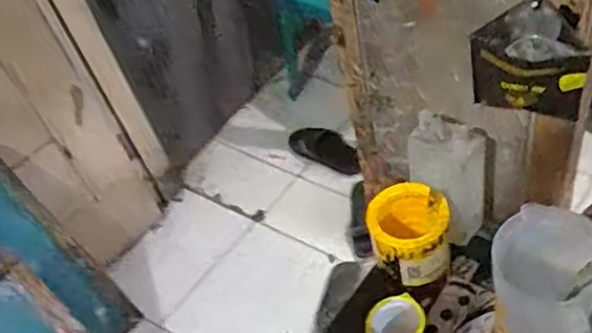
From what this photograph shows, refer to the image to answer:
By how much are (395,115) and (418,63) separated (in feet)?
0.38

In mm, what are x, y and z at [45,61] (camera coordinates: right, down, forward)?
(-463, -193, 1385)

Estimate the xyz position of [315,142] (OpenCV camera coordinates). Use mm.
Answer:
(64, -68, 1951)

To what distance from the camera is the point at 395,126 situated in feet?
3.43

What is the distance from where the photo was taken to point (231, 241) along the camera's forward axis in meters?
1.77

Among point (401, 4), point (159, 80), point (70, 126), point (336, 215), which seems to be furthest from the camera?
point (336, 215)

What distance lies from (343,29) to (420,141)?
20.8cm

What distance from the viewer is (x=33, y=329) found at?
1.32 meters

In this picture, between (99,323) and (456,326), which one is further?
(99,323)

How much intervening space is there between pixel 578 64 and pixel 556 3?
0.07 m

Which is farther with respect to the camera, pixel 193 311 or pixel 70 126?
pixel 193 311

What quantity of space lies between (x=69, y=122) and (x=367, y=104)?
0.72 m

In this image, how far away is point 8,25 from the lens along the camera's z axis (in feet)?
4.22

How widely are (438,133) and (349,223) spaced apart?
100.3 centimetres

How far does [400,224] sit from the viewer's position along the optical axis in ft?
3.11

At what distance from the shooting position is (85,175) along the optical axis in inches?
62.67

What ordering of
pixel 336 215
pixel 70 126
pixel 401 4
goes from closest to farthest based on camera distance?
pixel 401 4 < pixel 70 126 < pixel 336 215

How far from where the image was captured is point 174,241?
1.75 meters

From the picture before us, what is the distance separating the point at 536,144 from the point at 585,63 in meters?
0.19

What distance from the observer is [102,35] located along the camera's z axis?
1.49 meters

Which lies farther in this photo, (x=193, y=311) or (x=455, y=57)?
(x=193, y=311)

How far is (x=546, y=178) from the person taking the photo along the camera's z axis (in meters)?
0.93

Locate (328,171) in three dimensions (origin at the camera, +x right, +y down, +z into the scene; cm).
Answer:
(9.8, 1.6, 190.4)
